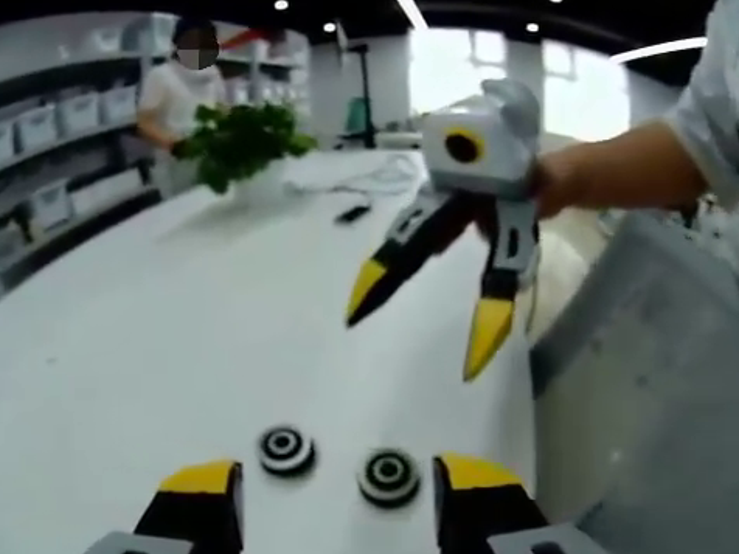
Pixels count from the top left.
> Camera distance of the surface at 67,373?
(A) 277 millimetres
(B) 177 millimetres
A
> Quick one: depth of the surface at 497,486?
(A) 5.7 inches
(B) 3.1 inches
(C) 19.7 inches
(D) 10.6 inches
B
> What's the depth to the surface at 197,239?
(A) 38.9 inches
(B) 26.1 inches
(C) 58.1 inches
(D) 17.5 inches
B
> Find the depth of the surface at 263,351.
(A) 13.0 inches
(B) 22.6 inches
A
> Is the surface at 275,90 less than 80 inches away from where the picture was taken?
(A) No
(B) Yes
A
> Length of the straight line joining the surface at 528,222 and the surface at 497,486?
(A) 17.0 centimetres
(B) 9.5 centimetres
A
